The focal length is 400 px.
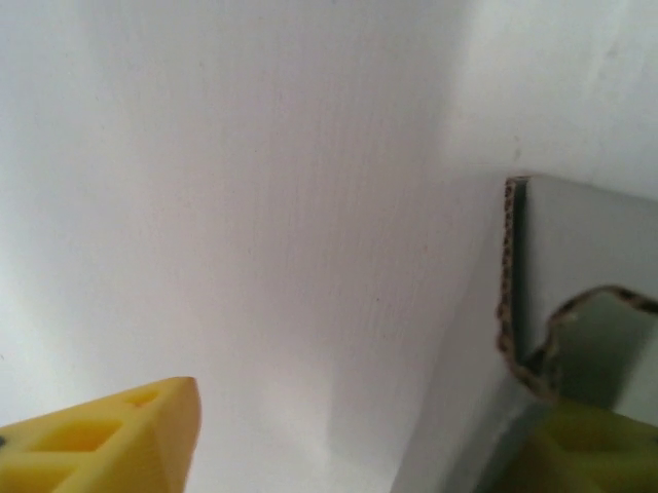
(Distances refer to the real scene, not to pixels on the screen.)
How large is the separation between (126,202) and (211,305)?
0.042 meters

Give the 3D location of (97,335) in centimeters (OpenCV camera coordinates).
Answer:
(-10.6, 4.1, 18.6)

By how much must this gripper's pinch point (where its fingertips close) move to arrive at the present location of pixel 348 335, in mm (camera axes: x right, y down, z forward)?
(4, -11, 15)

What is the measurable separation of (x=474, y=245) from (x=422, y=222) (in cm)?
1.1

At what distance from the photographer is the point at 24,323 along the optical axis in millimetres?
227

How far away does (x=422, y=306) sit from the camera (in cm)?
9.2

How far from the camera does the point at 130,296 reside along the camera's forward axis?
0.153m

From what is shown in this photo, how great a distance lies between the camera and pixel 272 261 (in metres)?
0.107

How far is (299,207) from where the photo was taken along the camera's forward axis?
9.4cm

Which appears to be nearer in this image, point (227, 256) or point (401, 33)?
point (401, 33)

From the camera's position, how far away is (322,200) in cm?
9.0

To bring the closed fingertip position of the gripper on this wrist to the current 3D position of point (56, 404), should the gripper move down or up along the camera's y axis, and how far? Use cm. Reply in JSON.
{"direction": "down", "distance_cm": 7.5}

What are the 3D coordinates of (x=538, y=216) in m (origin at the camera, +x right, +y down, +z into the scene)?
(0.033, -0.005, 0.061)

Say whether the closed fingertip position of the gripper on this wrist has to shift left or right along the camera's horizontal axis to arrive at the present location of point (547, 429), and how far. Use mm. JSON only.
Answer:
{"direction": "right", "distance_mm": 36}

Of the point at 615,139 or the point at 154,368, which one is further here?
the point at 154,368

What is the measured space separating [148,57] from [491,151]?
79 millimetres

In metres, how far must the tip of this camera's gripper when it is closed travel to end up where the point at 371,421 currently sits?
0.035

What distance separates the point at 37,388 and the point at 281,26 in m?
0.315

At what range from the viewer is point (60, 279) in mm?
176

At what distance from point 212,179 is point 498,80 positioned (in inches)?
2.73

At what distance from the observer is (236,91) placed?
3.43 inches

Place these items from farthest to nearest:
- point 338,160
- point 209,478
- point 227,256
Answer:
point 209,478, point 227,256, point 338,160

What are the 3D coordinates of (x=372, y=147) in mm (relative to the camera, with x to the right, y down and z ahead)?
(9, -19, 79)

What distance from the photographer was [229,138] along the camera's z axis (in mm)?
94

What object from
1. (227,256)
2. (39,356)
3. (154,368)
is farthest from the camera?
(39,356)

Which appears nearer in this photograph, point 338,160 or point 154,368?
point 338,160

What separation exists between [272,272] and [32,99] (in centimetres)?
9.3
